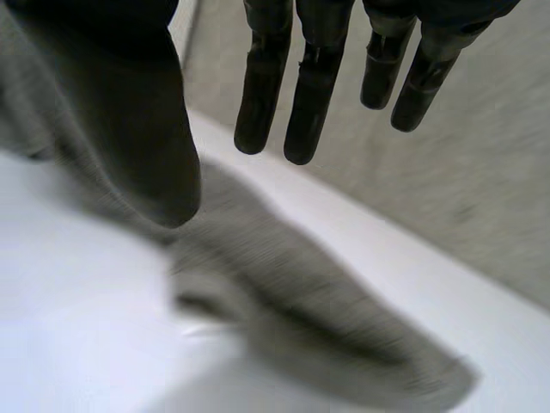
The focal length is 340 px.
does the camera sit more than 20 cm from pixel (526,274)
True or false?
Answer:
true
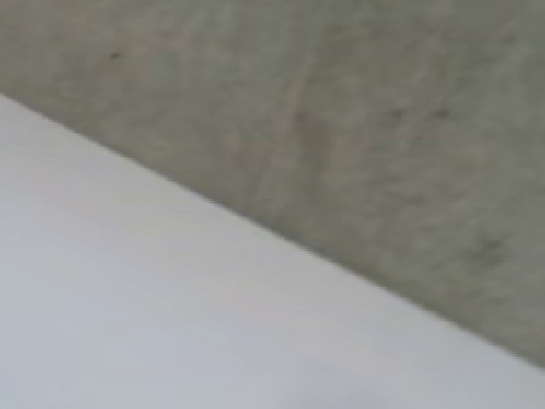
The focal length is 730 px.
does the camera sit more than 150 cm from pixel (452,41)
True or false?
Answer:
false
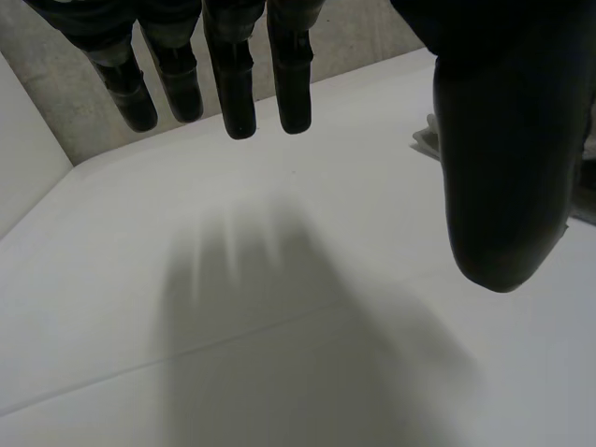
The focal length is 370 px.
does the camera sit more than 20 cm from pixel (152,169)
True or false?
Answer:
true
